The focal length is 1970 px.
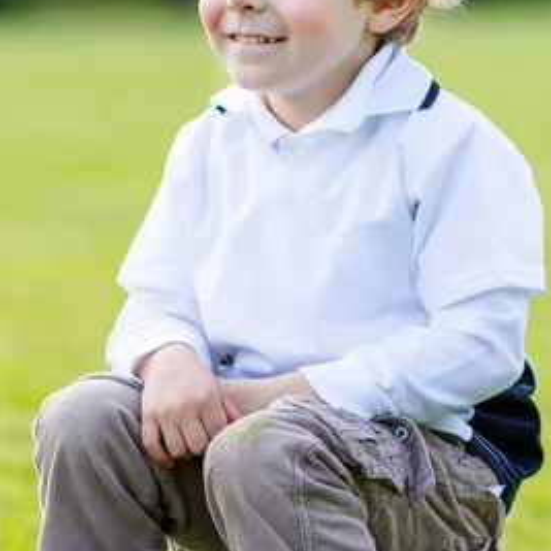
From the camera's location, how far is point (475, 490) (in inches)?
118

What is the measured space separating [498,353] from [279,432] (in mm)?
361

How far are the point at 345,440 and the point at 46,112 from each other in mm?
15358

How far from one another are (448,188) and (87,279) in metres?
5.81

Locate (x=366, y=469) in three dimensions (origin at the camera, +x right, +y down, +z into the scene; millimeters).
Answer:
(129, 276, 2816)

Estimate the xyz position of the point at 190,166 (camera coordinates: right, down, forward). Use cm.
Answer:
(-14, -18, 317)

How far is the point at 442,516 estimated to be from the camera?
117 inches

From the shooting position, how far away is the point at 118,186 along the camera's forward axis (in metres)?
12.2

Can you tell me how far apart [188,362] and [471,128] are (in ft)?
1.81

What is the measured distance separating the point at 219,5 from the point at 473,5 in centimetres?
4523

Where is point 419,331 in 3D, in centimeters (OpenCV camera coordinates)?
(21, 8, 290)

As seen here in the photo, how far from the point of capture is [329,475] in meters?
2.78

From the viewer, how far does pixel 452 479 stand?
117 inches

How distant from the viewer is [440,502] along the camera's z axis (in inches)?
116

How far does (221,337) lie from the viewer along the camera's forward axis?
308cm

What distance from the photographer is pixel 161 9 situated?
45696mm

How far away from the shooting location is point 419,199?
2946mm

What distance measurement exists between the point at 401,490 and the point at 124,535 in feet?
1.37
